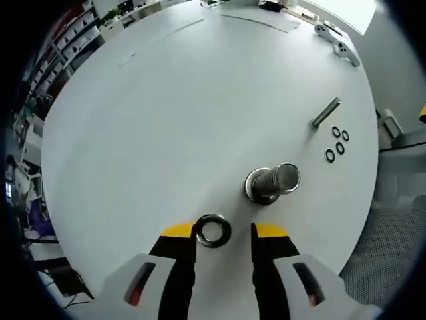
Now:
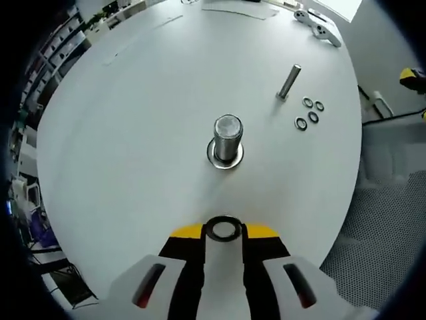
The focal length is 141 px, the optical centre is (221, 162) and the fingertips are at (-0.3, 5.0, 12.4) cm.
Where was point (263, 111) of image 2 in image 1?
[292, 139]
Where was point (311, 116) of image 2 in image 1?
[339, 147]
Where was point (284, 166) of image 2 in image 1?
[313, 199]
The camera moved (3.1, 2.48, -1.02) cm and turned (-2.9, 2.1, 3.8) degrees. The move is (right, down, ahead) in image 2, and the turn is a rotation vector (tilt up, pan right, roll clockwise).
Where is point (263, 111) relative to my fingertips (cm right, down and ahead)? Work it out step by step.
In image 1: (292, 139)
Lens distortion: too large to triangulate
Depth by eye: about 16.4 cm
Right of the camera: about 5.2 cm
Down from the camera: about -6.3 cm
Offset = (right, down, depth) - fingertips = (5.2, -6.3, 16.4) - (-0.3, 5.0, 12.4) = (5.5, -11.3, 4.0) cm
Between the fingers? no
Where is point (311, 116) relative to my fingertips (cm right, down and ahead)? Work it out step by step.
In image 1: (339, 147)
Lens distortion: too large to triangulate
Depth by eye: about 16.4 cm
Right of the camera: about 12.9 cm
Down from the camera: about -6.5 cm
Offset = (right, down, depth) - fingertips = (12.9, -6.5, 16.4) - (-0.3, 5.0, 12.4) = (13.2, -11.5, 4.0) cm
Between the fingers? no
